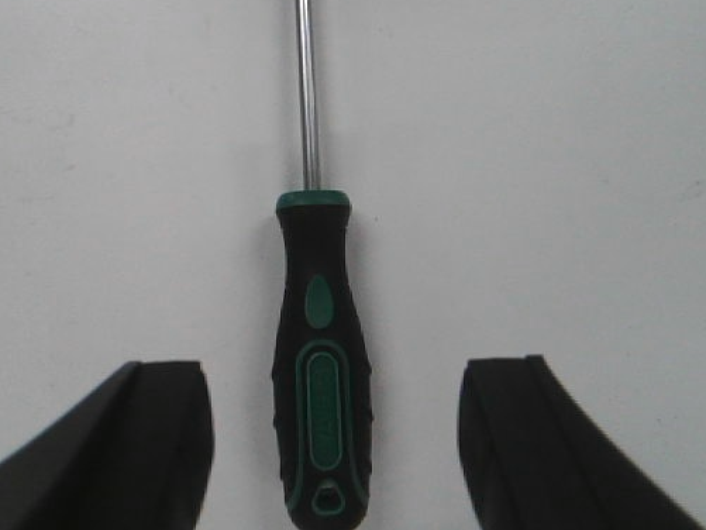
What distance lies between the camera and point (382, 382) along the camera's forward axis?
0.261 meters

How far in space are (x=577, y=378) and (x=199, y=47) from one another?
185mm

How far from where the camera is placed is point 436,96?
0.844ft

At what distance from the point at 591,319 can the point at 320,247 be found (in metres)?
0.104

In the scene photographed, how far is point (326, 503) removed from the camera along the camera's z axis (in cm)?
25.0

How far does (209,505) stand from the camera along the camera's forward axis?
0.261 m

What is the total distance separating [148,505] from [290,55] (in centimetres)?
20.3

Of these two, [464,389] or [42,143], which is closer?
[464,389]

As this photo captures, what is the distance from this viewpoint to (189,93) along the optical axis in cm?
25.2

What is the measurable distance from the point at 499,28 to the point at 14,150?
0.184 metres

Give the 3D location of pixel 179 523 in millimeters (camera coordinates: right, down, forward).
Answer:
(-23, 34, 93)

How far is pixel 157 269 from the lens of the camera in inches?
9.92

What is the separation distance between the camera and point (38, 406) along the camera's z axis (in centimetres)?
25.0

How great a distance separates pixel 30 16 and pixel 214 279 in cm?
11.8

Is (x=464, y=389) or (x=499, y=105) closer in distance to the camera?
(x=464, y=389)

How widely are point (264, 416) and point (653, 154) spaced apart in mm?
174

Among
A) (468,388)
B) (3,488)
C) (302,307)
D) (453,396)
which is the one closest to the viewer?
(3,488)

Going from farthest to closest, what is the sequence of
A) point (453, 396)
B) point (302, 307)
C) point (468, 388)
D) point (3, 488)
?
1. point (453, 396)
2. point (302, 307)
3. point (468, 388)
4. point (3, 488)

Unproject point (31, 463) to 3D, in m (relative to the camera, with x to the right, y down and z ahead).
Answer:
(-0.038, 0.023, 0.082)

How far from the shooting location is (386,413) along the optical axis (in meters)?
0.261

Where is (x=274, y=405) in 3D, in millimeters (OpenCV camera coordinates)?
(-29, 52, 257)

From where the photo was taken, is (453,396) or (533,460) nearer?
(533,460)

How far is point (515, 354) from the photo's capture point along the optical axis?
26.1cm
